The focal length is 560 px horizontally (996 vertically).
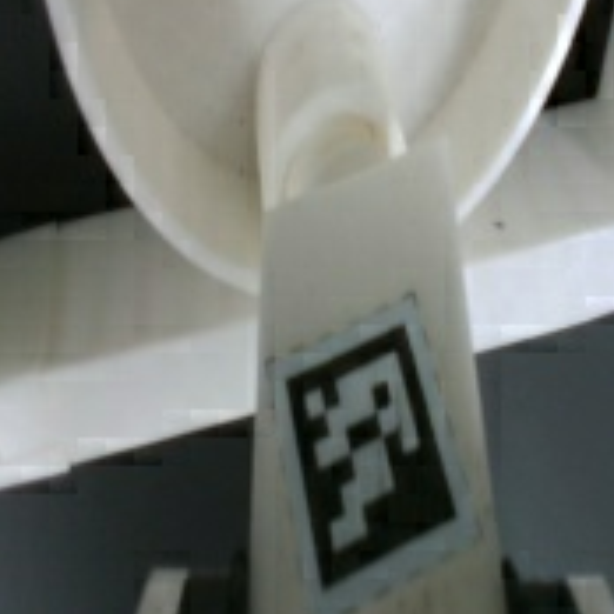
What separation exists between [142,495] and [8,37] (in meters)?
0.10

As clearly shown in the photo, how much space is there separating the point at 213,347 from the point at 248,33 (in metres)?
0.04

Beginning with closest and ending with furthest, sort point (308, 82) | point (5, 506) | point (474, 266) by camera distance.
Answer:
point (308, 82), point (474, 266), point (5, 506)

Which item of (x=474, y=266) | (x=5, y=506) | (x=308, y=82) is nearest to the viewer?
(x=308, y=82)

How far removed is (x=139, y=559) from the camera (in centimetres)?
21.9

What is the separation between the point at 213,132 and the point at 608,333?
0.503ft

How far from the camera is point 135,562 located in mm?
220

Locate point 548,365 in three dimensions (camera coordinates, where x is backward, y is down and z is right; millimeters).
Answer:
(-206, 12, 91)

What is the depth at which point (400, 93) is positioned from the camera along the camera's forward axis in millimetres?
140

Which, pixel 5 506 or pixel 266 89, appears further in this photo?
pixel 5 506

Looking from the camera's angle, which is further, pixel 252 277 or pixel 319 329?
pixel 252 277

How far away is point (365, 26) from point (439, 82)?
24 mm

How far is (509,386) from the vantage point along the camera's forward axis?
0.681 ft

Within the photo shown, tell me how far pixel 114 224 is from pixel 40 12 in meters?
0.04

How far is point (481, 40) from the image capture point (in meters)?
0.13

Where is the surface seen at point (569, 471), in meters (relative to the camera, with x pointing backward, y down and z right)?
(-0.238, 0.040, 0.115)

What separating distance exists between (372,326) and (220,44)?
65 millimetres

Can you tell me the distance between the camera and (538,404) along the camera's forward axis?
0.703 ft

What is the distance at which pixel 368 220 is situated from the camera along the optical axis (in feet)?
0.28

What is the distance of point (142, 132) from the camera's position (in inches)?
4.66

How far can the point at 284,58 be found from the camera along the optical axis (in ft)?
0.41

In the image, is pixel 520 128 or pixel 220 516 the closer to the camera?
pixel 520 128

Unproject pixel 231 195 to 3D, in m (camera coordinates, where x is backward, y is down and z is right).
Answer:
(-0.134, -0.015, -0.018)
